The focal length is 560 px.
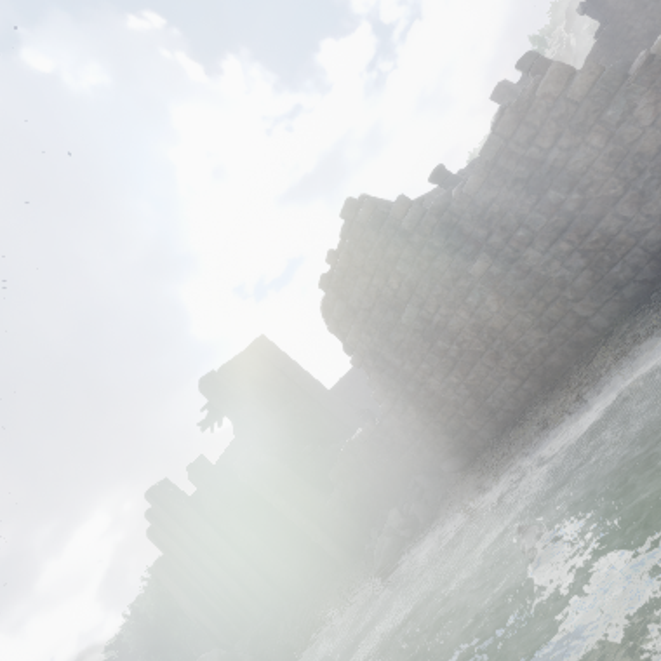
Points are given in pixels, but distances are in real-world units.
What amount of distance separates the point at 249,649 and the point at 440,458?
23.6 meters

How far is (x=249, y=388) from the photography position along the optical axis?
35.5 metres

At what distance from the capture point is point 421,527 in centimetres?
1795

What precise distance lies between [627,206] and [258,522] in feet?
78.1

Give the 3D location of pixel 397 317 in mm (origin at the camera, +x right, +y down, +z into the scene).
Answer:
(1829, -279, 17011)

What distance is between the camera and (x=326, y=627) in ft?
71.2

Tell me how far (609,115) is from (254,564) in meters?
29.7

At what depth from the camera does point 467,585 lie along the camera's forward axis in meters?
11.4

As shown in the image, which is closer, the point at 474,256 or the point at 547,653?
the point at 547,653

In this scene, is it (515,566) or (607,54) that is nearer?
(515,566)

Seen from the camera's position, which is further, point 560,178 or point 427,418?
point 427,418

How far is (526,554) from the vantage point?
27.2 feet

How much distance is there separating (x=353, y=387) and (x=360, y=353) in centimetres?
1951

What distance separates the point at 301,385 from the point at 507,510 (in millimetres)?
24774

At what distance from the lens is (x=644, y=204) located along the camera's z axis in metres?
12.2

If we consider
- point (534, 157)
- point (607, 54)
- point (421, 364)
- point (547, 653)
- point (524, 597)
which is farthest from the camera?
point (607, 54)

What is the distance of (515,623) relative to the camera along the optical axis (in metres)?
8.26

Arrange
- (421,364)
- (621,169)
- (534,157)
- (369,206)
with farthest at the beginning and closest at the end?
(421,364)
(369,206)
(534,157)
(621,169)

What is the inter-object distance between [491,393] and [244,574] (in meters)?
26.3

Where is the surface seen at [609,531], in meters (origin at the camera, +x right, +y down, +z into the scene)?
(3.75, 2.81, 8.04)

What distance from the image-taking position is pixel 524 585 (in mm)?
9151

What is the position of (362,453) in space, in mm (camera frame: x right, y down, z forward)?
(1085, 4698, 20938)

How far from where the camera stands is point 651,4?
35610mm
